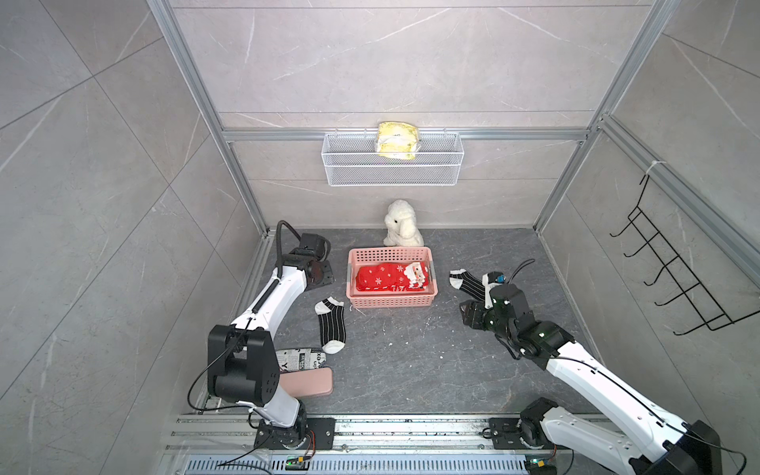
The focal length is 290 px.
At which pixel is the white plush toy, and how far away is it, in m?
(399, 221), 0.993 m
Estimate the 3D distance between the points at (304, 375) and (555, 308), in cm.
85.4
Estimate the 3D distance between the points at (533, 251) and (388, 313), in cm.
64.5
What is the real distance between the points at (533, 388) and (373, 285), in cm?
57.1
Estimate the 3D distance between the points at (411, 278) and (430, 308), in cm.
12.0
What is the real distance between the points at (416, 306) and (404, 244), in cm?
23.5
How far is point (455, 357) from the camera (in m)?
0.88
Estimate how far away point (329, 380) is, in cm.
81.7
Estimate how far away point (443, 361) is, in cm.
87.5
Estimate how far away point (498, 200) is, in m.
1.17
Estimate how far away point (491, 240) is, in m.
1.20
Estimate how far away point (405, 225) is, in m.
0.98
